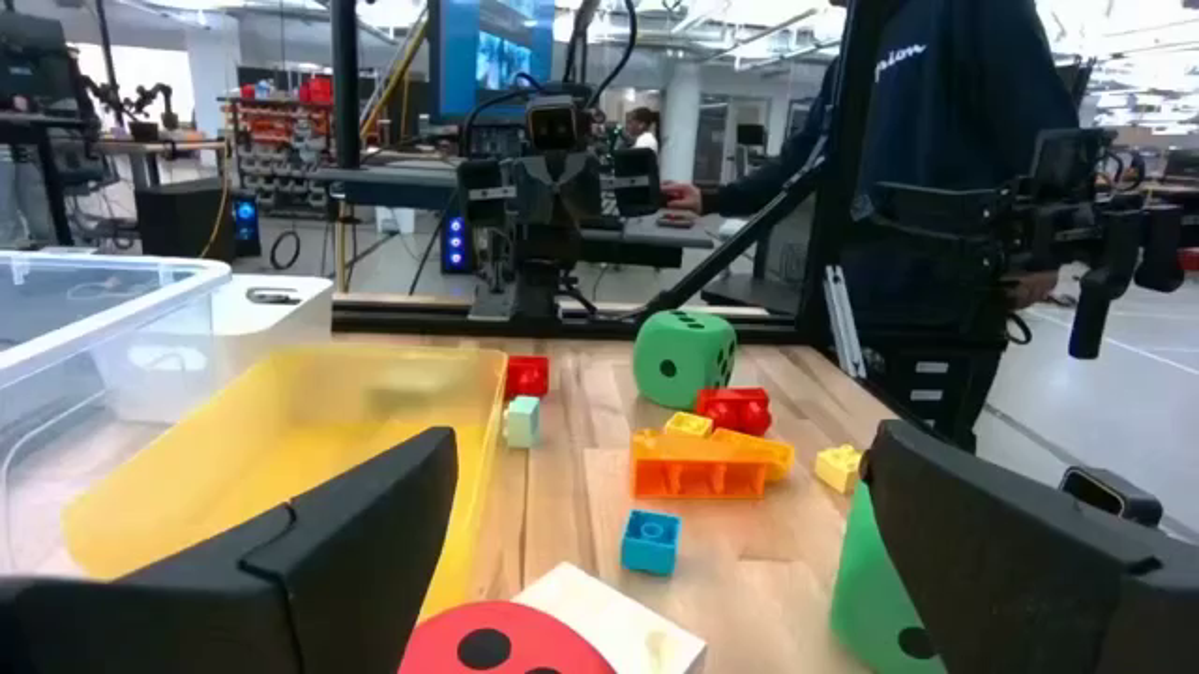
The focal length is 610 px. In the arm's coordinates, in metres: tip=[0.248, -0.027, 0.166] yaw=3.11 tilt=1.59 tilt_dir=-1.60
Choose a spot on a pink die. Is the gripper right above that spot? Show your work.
Pink die: pixel (506, 644)
Going straight down, the gripper lands: below the picture
Error right in the picture ≈ -0.036 m
Error up in the picture ≈ 0.057 m
Picture right, in the arm's axes = (cos(yaw), sin(yaw)) = (cos(3.11), sin(3.11)) = (-1.000, 0.032)
Picture up, in the arm's axes = (-sin(yaw), cos(yaw)) = (-0.032, -1.000)
Move = error right * picture right + error up * picture up = -0.036 * (-1.000, 0.032) + 0.057 * (-0.032, -1.000) = (0.034, -0.058) m
Goal = tip + move = (0.248, -0.027) + (0.034, -0.058) = (0.282, -0.085) m
Length of the move = sqrt(0.034^2 + (-0.058)^2) = 0.067 m
Lined up (within 0.02 m)? 0.067 >= 0.02, so no
